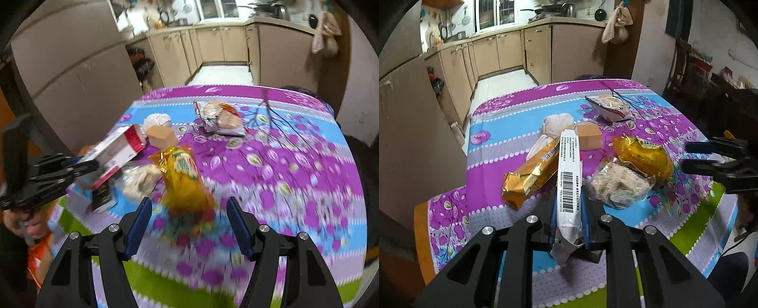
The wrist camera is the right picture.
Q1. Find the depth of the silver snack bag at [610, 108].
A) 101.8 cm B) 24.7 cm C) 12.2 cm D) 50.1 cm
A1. B) 24.7 cm

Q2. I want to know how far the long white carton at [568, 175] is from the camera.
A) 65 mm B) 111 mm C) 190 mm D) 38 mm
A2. B) 111 mm

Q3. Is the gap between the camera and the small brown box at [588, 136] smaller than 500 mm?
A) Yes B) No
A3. A) Yes

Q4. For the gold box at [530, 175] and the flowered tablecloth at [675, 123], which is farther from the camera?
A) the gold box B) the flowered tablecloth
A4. B) the flowered tablecloth

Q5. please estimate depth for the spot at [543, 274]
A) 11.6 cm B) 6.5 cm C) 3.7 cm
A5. A) 11.6 cm

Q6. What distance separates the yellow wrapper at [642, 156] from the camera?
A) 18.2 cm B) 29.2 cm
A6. A) 18.2 cm

